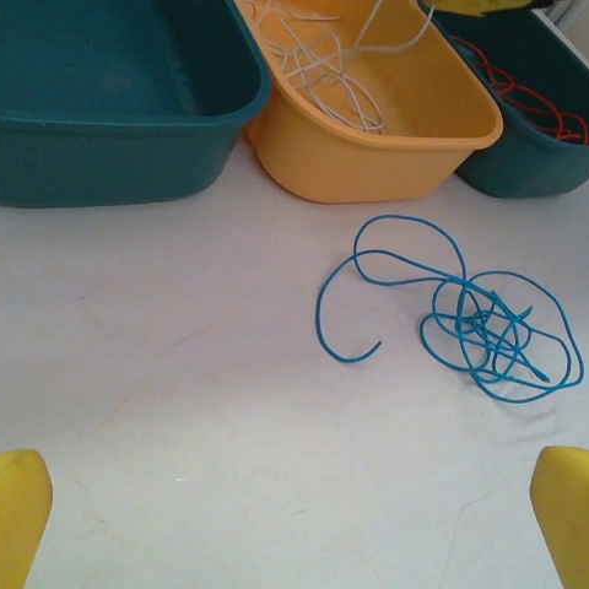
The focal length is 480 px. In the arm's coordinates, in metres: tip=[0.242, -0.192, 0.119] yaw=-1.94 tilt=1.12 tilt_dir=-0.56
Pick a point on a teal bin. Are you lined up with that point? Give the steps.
Teal bin: pixel (48, 103)
Going straight down, the gripper lands at: (183, 554)
Gap right in the picture ≈ -0.103 m
Gap up in the picture ≈ 0.216 m
Picture right, in the arm's axes = (cos(yaw), sin(yaw)) = (cos(-1.94), sin(-1.94)) = (-0.361, -0.933)
Picture up, in the arm's axes = (-sin(yaw), cos(yaw)) = (0.933, -0.361)
Move = gap right × picture right + gap up × picture up = -0.103 × (-0.361, -0.933) + 0.216 × (0.933, -0.361) = (0.239, 0.018) m
Goal = tip + move = (0.242, -0.192) + (0.239, 0.018) = (0.481, -0.174) m
Distance to move = √(0.239² + 0.018²) = 0.240 m
Lined up (within 0.02 m)? 0.240 ≥ 0.02, so no
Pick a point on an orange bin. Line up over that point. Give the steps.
Orange bin: pixel (441, 115)
Going straight down, the gripper lands at: (183, 554)
Gap right in the picture ≈ 0.144 m
Gap up in the picture ≈ 0.283 m
Picture right, in the arm's axes = (cos(yaw), sin(yaw)) = (cos(-1.94), sin(-1.94)) = (-0.361, -0.933)
Picture up, in the arm's axes = (-sin(yaw), cos(yaw)) = (0.933, -0.361)
Move = gap right × picture right + gap up × picture up = 0.144 × (-0.361, -0.933) + 0.283 × (0.933, -0.361) = (0.212, -0.237) m
Goal = tip + move = (0.242, -0.192) + (0.212, -0.237) = (0.454, -0.429) m
Distance to move = √(0.212² + (-0.237)²) = 0.318 m
Lined up to begin with (within 0.02 m)? 0.318 ≥ 0.02, so no
